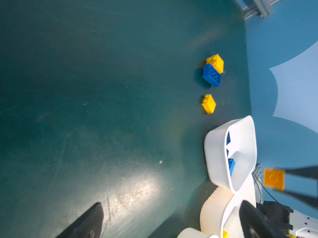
Fingertips to the blue brick at column 211, row 75, what's the distance in centimeters?
32.4
Let me know the depth of the lone yellow brick at column 209, row 103. Give it in centimeters.
34.9
To get my fingers lined up with the lone yellow brick at column 209, row 103, which way and how far do I move sideways in centimeters?
10.2 to the right
